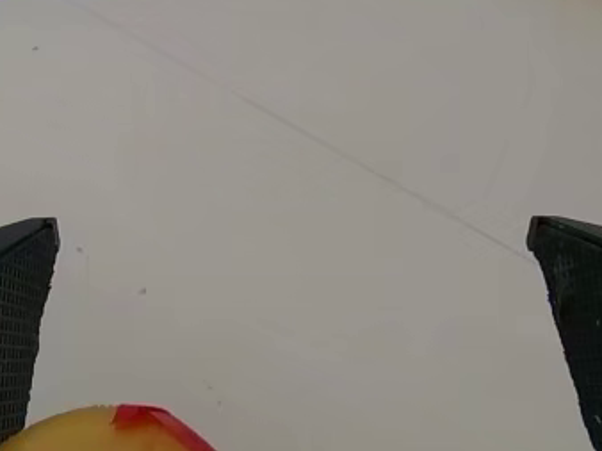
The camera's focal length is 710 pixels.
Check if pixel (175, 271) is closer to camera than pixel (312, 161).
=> yes
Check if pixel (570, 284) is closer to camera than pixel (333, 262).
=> yes
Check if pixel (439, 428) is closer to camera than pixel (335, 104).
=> yes
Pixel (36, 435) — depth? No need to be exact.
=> 67 mm
